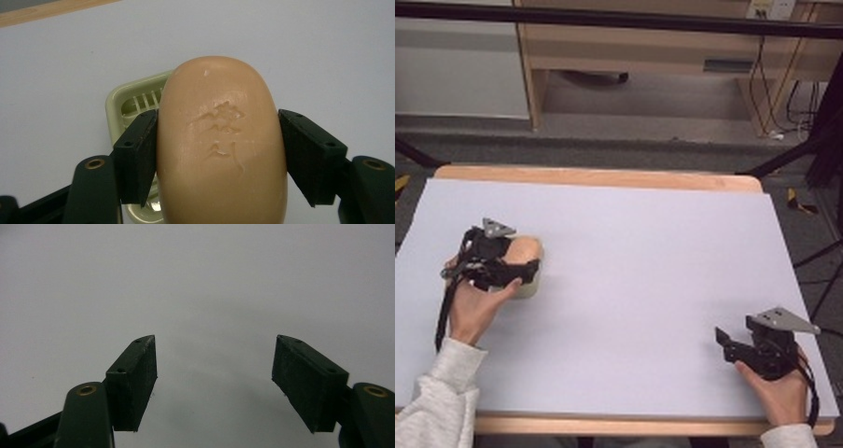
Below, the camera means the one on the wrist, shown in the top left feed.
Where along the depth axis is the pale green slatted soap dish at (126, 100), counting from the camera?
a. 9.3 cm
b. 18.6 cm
b
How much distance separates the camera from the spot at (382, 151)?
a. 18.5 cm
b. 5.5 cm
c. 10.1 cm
a
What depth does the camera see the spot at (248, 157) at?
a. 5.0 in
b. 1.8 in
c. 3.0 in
c
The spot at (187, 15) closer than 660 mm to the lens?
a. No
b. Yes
b
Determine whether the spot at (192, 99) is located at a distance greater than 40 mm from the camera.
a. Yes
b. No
a
